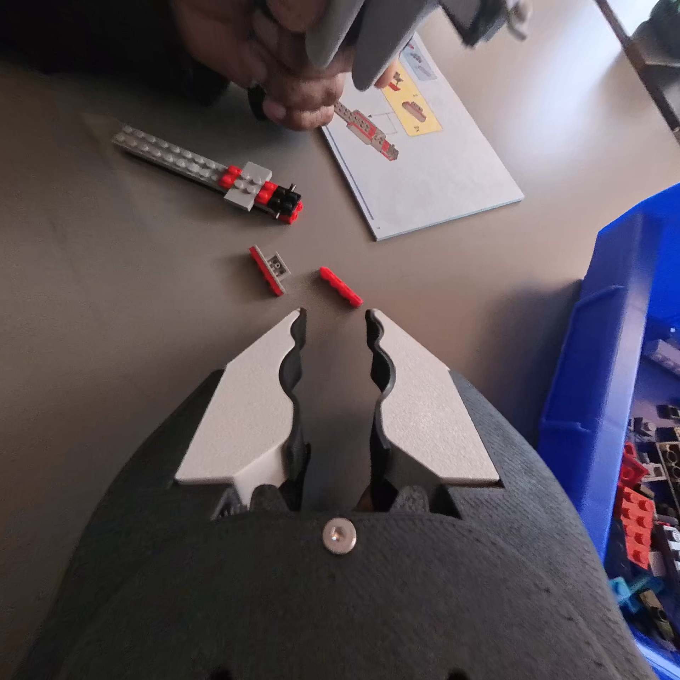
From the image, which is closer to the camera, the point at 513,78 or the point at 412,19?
the point at 412,19

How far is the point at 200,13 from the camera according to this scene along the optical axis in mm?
162

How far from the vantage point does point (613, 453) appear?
0.110 meters

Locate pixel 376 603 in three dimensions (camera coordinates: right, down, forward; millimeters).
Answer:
(5, 40, 43)

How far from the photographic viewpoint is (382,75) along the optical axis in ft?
0.443

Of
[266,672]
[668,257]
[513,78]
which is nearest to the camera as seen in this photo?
[266,672]

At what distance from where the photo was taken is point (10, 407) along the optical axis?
133 millimetres

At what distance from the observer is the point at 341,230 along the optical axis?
0.187 metres

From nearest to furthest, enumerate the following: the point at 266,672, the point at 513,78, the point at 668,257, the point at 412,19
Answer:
1. the point at 266,672
2. the point at 412,19
3. the point at 668,257
4. the point at 513,78

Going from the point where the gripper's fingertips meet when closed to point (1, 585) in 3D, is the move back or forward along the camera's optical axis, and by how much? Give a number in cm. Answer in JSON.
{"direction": "back", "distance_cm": 3.9}

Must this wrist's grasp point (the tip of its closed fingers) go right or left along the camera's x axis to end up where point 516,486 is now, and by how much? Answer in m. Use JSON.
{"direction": "right", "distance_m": 0.040}

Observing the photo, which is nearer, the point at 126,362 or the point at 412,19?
the point at 412,19

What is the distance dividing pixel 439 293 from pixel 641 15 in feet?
1.525

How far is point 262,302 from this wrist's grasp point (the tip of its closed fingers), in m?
0.046

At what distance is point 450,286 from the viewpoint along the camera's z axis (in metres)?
0.186

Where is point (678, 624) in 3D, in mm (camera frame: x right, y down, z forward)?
(158, 133, 133)

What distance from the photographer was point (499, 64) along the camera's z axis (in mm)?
263

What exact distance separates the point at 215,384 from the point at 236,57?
0.203m

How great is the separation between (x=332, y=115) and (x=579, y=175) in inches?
8.10

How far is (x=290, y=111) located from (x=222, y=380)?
0.175 m

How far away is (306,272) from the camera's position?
175mm

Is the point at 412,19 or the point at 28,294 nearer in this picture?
the point at 412,19

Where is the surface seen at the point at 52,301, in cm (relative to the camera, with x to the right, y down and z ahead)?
(-15.1, -2.0, 15.0)

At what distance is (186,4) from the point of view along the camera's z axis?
0.530 ft

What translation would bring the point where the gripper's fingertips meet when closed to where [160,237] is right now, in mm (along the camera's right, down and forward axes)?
(-105, -46, 16)

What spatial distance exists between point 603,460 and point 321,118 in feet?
0.770

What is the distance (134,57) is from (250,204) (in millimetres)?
137
